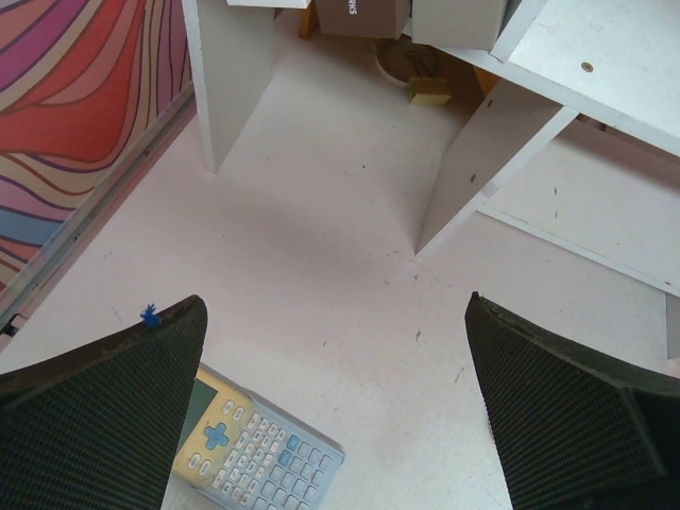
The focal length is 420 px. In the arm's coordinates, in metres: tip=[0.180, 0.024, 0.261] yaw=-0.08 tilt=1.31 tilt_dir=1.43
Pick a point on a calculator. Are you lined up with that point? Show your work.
Calculator: pixel (249, 456)
Going straight down, the gripper lands at: (276, 387)
Gap right in the picture: about -0.021 m
Gap up in the picture: about -0.056 m
Picture right, in the arm's axes = (cos(yaw), sin(yaw)) = (cos(-0.08), sin(-0.08)) = (0.997, -0.080)
Picture up, in the arm's axes = (-sin(yaw), cos(yaw)) = (0.080, 0.997)
Move = gap right * picture right + gap up * picture up = -0.021 * (0.997, -0.080) + (-0.056) * (0.080, 0.997) = (-0.025, -0.054) m
Target = tip + move = (0.180, 0.024) + (-0.025, -0.054) = (0.155, -0.030) m
Distance to move = sqrt((-0.025)^2 + (-0.054)^2) = 0.060 m
Lined up (within 0.02 m)? 0.060 >= 0.02, so no
